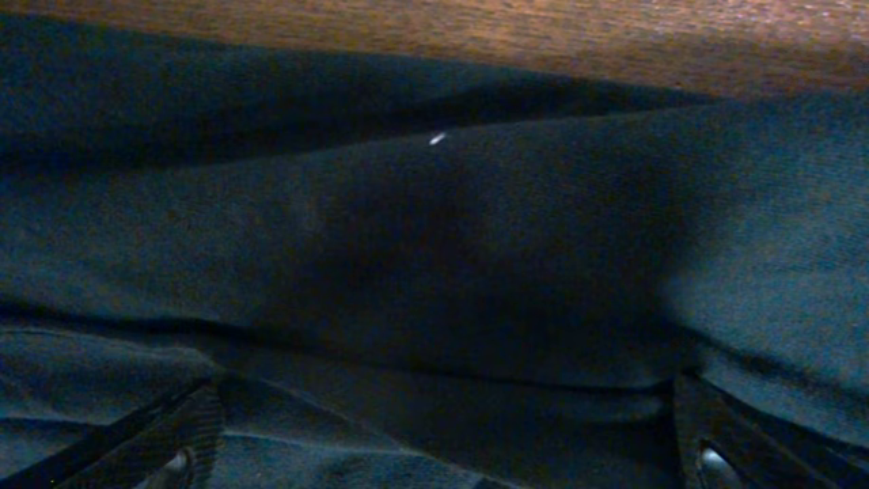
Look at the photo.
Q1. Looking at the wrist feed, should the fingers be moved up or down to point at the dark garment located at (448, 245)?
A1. Up, in the camera frame.

